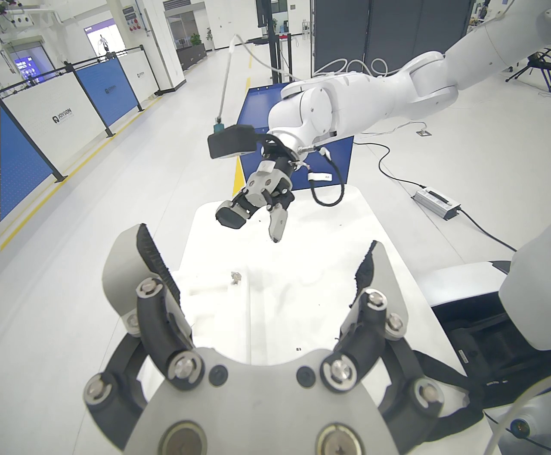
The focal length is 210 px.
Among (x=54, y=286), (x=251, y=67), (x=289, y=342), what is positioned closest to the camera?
(x=289, y=342)

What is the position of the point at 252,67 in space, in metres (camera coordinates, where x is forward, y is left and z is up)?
(4.962, 0.273, 4.066)

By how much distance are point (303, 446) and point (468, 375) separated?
2.933 ft

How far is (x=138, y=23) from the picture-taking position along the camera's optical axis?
13.174 ft

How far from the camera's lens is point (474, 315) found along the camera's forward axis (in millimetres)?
668

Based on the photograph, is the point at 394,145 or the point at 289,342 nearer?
the point at 289,342

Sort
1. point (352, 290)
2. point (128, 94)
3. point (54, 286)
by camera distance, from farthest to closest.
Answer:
1. point (128, 94)
2. point (54, 286)
3. point (352, 290)

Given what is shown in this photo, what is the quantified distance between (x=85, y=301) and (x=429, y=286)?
1860mm

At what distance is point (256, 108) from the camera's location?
0.885m

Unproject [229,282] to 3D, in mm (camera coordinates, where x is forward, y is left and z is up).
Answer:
(504, 84, -125)

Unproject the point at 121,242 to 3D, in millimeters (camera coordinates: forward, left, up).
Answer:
(93, 66, -5)

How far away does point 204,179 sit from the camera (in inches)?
82.01

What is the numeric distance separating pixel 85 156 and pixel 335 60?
13.629 feet

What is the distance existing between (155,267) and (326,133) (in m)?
0.372

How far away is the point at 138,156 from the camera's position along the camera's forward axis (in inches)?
106.45

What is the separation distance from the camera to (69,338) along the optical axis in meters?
1.122

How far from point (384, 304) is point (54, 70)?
177.14 inches

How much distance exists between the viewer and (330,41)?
2959 mm

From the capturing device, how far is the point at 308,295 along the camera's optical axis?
1.586 feet

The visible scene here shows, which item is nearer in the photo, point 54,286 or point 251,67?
point 54,286

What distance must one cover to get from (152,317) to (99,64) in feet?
16.748

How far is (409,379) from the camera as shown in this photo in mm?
64

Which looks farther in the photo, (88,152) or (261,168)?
(88,152)
